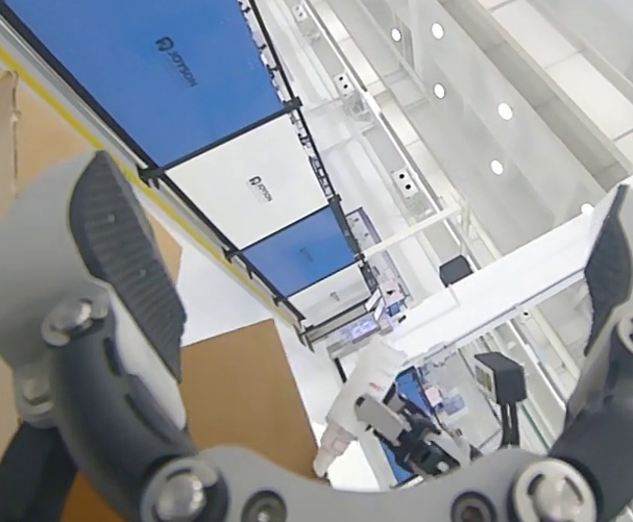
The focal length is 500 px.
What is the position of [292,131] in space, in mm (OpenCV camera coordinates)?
(-177, -942, 3605)

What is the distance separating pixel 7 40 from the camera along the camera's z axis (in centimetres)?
233.6

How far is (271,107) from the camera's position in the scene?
10.935 ft

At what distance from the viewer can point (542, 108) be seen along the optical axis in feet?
26.507

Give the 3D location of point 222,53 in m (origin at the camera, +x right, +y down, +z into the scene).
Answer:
(-0.555, -1.199, 2.802)

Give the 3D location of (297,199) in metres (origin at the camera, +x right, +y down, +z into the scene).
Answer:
(-0.158, -0.532, 4.357)

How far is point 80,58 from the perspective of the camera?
2.533 m

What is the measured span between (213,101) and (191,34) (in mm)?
535

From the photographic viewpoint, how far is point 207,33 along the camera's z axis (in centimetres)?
265.8

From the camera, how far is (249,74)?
3.008 m

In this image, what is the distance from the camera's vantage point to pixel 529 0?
789.3 cm

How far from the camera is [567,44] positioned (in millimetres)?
7488

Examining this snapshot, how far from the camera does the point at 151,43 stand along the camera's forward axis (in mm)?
2592
